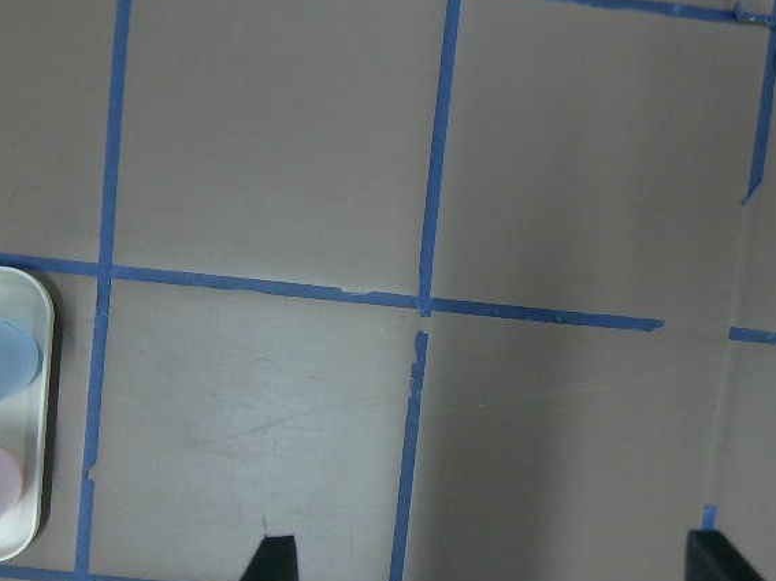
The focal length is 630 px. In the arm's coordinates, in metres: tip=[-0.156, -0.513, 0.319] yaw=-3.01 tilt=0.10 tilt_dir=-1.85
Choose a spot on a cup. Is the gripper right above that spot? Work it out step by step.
Cup: at (17, 347)
Going straight down, the gripper lands at: (441, 387)
Offset right in the picture ≈ -0.310 m
Offset up in the picture ≈ 0.037 m
Picture right, in the arm's axes = (cos(yaw), sin(yaw)) = (cos(-3.01), sin(-3.01)) = (-0.991, -0.131)
Picture up, in the arm's axes = (-sin(yaw), cos(yaw)) = (0.131, -0.991)
Move = offset right * picture right + offset up * picture up = -0.310 * (-0.991, -0.131) + 0.037 * (0.131, -0.991) = (0.312, 0.004) m
Target = tip + move = (-0.156, -0.513) + (0.312, 0.004) = (0.156, -0.509) m
Length of the move = sqrt(0.312^2 + 0.004^2) = 0.312 m
Lined up (within 0.02 m)? 0.312 >= 0.02, so no
